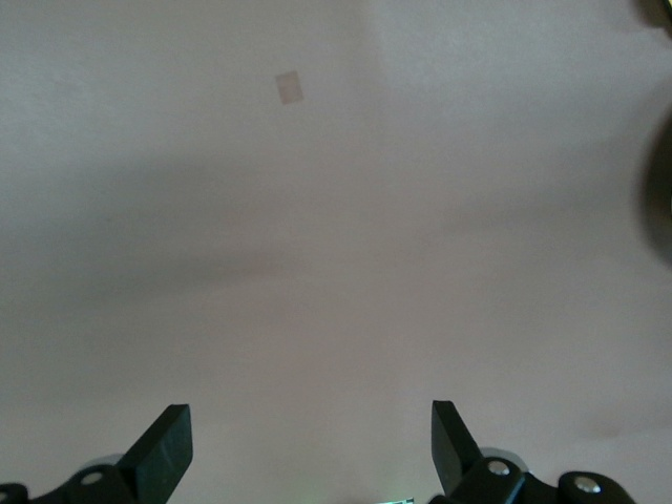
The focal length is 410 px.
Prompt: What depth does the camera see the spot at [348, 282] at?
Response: 51.2 cm

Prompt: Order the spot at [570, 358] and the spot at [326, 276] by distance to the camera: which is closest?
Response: The spot at [326, 276]

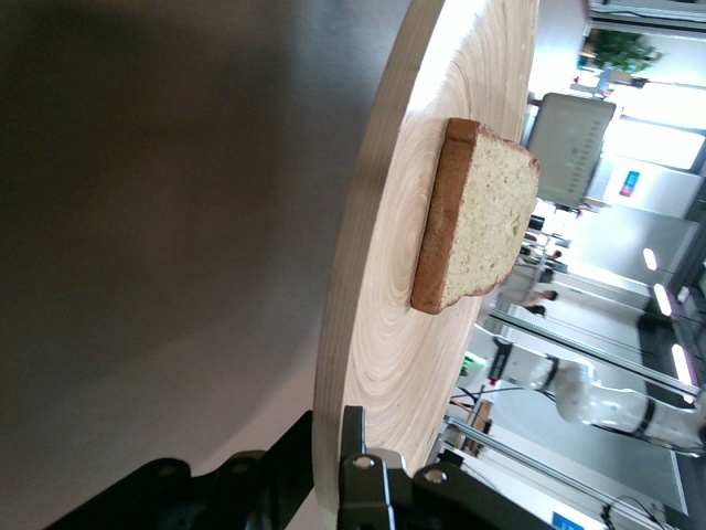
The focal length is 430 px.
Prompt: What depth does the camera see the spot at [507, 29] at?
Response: 20.2 cm

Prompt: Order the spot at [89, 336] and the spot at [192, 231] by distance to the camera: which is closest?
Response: The spot at [89, 336]

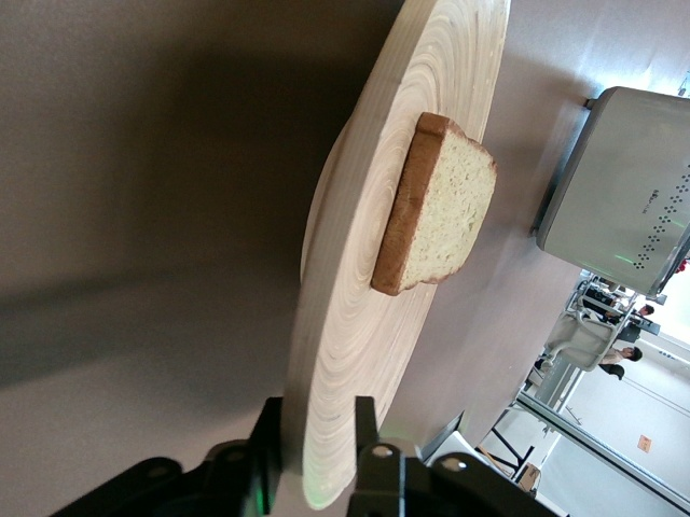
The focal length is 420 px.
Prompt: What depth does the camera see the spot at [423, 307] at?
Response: 32.8 cm

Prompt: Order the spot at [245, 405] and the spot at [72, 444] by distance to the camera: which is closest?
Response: The spot at [72, 444]

